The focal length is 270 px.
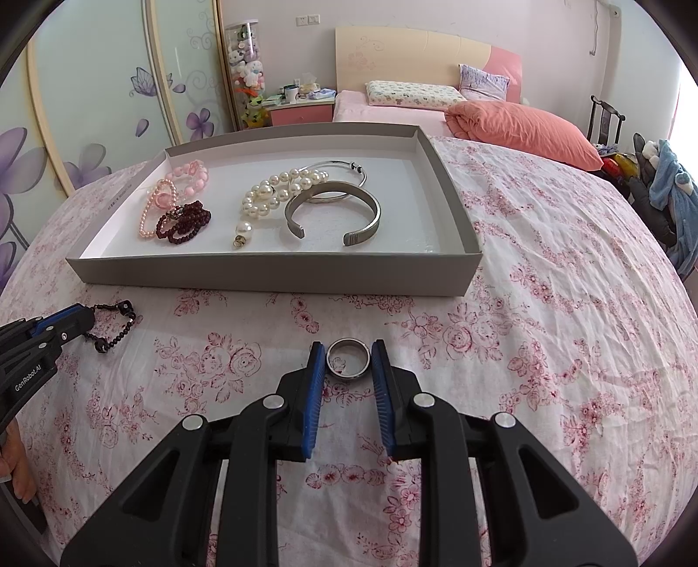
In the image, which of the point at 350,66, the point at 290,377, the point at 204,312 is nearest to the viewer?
the point at 290,377

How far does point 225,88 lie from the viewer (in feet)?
5.008

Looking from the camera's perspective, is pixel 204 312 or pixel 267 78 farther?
pixel 267 78

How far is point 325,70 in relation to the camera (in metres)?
1.538

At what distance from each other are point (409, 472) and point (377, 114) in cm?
151.6

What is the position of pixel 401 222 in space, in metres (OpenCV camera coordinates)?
(0.038, -0.044, 0.187)

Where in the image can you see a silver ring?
(349, 373)

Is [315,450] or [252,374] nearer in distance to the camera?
[315,450]

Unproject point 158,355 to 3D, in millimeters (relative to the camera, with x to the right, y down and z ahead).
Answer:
(-110, 42, 123)

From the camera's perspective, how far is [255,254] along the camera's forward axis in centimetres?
12.3

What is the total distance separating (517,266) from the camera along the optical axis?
16.0cm

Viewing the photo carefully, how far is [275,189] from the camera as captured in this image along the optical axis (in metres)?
0.220

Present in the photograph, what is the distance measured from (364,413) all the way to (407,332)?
0.047 meters

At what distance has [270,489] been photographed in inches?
1.92

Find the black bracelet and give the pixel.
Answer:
(117,335)

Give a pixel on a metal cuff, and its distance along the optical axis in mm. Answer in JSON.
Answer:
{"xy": [331, 209], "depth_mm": 198}

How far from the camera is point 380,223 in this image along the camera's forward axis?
7.35 inches

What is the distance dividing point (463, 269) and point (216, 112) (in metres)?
2.114

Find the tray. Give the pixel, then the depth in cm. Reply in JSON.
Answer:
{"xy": [270, 276], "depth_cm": 13.6}

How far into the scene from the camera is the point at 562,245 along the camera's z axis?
17.7cm

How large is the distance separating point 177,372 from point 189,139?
5.676 feet
